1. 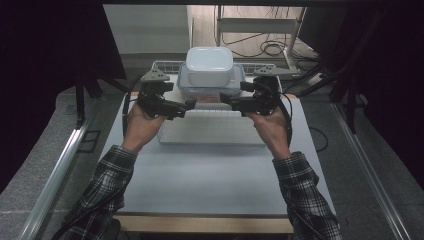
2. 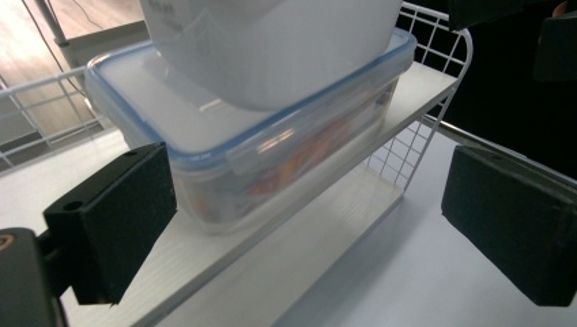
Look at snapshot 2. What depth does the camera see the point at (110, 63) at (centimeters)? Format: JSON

{"answer_cm": 17.4}

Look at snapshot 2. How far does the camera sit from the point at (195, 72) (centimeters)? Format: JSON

{"answer_cm": 15.1}

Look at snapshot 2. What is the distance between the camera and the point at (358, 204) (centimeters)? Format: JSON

{"answer_cm": 41.9}

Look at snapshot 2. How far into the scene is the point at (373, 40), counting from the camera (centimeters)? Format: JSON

{"answer_cm": 17.3}

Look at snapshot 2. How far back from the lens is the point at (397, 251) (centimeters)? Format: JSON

{"answer_cm": 38.9}

